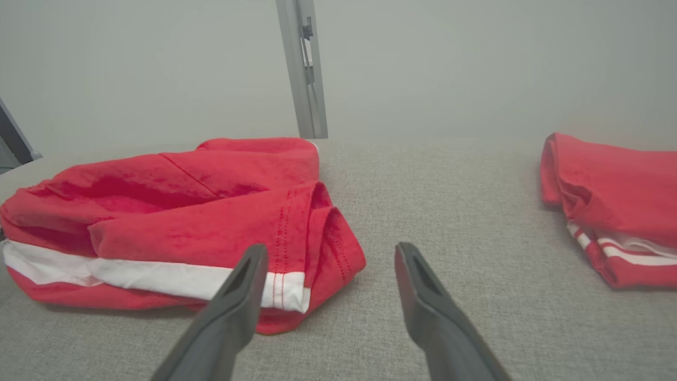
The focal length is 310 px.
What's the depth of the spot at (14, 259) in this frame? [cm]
21.2 centimeters
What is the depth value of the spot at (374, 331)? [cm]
16.9 centimeters
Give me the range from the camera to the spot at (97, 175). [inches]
8.8 inches
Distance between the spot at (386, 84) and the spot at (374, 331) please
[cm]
61.6 centimeters
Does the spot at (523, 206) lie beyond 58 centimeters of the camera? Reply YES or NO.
NO
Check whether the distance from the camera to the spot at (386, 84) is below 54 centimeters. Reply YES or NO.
NO
